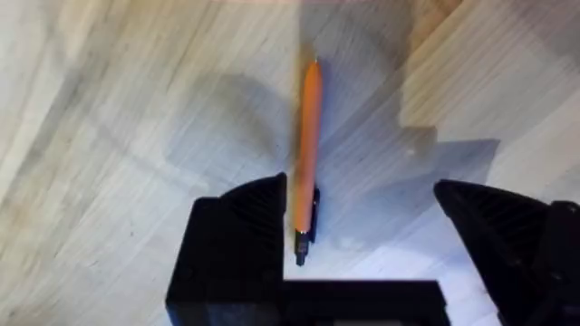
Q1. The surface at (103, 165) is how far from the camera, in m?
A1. 0.209 m

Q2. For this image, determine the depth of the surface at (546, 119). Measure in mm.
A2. 200 mm

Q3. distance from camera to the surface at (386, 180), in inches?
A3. 8.6 in

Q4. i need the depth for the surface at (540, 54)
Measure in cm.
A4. 18.1 cm

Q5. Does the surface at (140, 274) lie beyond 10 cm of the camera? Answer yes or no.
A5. yes

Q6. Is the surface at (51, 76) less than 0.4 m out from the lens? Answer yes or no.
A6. yes

